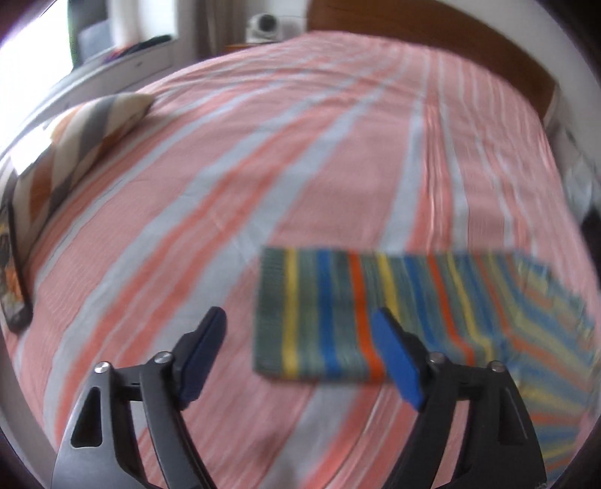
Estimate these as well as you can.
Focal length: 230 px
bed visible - Yes
